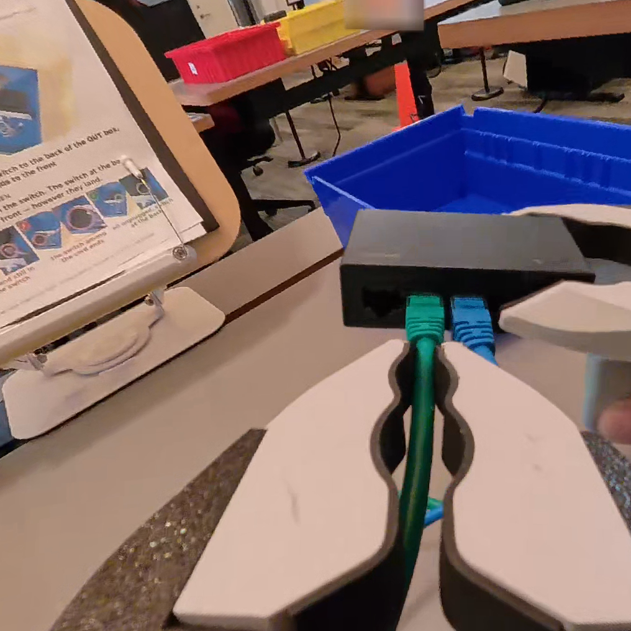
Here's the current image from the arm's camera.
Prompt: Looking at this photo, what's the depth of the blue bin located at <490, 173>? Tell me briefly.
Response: Depth: 0.590 metres.

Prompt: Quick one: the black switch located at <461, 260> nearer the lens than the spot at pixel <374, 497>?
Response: no

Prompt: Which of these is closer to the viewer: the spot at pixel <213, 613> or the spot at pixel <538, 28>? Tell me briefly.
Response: I'd say the spot at pixel <213, 613>.

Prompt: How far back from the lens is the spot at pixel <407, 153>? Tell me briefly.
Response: I'd estimate 0.609 metres.

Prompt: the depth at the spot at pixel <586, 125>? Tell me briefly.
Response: Roughly 0.432 metres from the viewpoint.

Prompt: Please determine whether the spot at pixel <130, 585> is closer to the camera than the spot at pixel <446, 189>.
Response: yes

